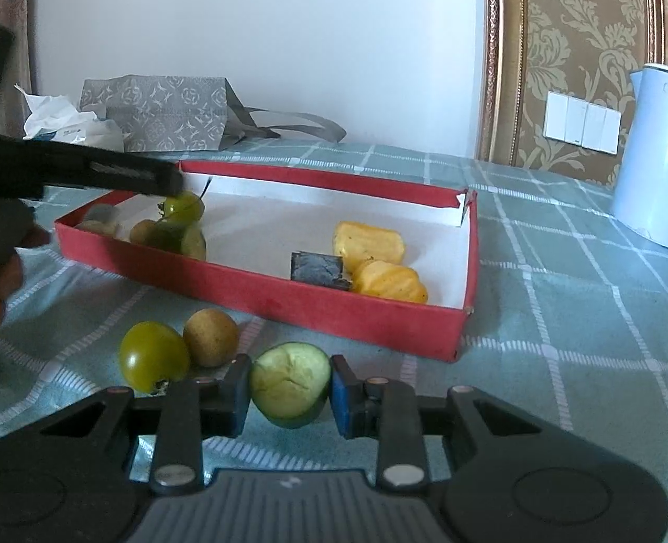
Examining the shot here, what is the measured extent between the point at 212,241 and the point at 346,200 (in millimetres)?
138

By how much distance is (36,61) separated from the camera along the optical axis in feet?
2.747

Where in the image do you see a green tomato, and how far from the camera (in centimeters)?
[152,355], 16.4 centimeters

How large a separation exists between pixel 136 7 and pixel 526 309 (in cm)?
106.0

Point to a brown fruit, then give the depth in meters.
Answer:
[211, 336], 0.187 meters

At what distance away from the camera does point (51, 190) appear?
1.425 ft

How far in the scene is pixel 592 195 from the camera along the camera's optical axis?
1.714 feet

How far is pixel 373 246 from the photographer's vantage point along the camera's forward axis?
275mm

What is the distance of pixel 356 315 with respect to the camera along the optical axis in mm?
207

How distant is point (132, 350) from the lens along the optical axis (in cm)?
16.3

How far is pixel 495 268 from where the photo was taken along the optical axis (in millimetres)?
303

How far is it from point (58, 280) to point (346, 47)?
722mm

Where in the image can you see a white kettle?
[661,155]

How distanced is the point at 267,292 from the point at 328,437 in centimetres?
9.0

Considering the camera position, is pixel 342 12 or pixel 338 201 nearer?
pixel 338 201

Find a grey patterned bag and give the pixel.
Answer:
(159,111)

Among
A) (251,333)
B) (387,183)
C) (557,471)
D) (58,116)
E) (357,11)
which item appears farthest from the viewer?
(357,11)

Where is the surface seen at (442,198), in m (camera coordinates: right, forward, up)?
(0.103, 0.354, 0.067)

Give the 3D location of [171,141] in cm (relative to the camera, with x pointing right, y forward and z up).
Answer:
(-25.3, 55.7, 20.7)

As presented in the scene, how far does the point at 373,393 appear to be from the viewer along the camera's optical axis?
0.098m

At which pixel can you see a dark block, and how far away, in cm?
(317, 266), 22.2 cm

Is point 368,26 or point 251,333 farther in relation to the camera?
point 368,26
